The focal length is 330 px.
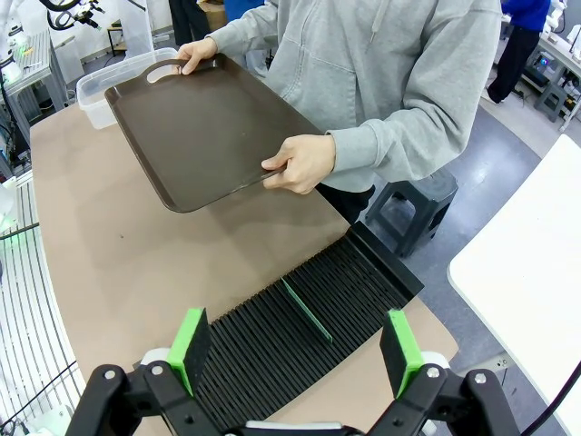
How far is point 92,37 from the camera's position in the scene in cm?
234.7

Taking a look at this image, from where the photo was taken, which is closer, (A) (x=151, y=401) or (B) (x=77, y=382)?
(A) (x=151, y=401)

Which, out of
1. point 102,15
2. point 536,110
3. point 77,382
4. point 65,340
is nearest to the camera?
point 77,382

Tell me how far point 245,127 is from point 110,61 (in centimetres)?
288.9

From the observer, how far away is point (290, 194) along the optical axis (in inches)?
27.32

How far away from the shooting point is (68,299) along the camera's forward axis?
1.698 ft

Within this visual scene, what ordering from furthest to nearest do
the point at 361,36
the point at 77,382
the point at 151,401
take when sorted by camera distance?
1. the point at 77,382
2. the point at 361,36
3. the point at 151,401

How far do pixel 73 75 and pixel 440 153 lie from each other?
125.07 inches

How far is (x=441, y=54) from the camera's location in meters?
0.426

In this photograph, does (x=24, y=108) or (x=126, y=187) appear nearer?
(x=126, y=187)

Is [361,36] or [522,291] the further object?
[522,291]

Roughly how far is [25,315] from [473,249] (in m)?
1.092

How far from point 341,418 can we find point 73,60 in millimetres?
3254

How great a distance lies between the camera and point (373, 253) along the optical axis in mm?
586

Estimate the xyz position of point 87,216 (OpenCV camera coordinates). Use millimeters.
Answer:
(-447, -20, 624)

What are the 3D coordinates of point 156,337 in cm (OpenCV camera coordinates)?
(-22.7, 19.0, 50.0)

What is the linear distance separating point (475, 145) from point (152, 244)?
2509mm

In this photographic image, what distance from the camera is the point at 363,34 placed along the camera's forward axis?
0.475 meters

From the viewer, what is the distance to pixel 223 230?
0.631 metres

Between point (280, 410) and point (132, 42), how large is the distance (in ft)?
8.486

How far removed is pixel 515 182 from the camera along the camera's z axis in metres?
2.079

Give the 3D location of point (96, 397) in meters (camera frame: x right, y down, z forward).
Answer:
(-0.058, 0.052, 0.076)

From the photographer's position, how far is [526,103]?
2.948m
